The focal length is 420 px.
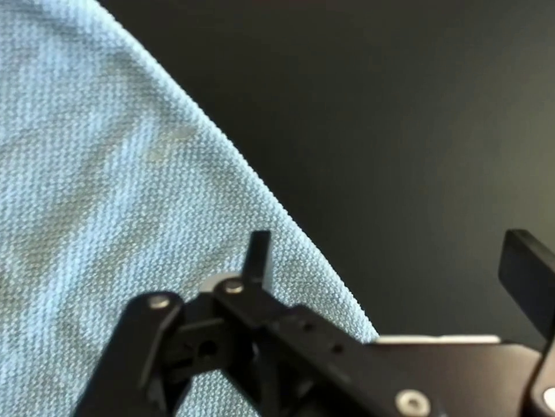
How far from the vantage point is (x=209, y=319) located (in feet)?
0.37

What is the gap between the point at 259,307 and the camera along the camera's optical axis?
4.25 inches

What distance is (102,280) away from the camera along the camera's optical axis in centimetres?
30.9

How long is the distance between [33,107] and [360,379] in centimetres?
29.7

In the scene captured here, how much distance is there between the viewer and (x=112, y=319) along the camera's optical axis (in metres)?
0.31

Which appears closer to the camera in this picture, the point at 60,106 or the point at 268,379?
the point at 268,379

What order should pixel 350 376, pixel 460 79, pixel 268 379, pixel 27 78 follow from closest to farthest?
pixel 350 376
pixel 268 379
pixel 27 78
pixel 460 79

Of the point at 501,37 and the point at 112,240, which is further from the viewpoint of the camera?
the point at 501,37

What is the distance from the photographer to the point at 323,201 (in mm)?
329

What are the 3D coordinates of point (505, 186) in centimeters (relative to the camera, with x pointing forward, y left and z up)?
(35.2, -19.7, 1.9)

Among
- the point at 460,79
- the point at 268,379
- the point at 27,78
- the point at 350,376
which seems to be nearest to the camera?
the point at 350,376

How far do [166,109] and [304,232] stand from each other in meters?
0.14

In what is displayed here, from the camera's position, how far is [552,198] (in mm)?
360

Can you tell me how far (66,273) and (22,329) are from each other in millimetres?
47

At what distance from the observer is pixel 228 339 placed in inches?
4.59

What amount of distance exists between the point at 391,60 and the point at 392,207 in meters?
0.12

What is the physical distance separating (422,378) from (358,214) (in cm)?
25.7

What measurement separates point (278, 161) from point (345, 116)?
0.205 ft

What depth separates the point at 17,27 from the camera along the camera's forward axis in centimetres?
28.7

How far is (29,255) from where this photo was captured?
11.88 inches

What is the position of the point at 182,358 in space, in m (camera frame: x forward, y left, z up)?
(0.115, 0.025, -0.040)

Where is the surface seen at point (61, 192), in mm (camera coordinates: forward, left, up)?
(301, 146, 11)
